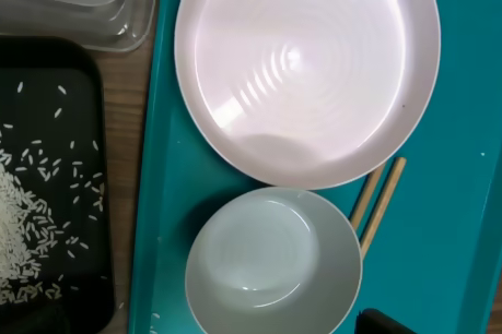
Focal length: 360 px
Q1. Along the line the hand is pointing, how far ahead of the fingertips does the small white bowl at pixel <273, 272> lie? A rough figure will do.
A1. 15cm.

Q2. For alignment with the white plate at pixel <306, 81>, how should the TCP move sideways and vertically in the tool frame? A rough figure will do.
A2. 7cm right; 3cm up.

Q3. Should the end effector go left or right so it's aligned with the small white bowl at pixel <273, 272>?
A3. Right.

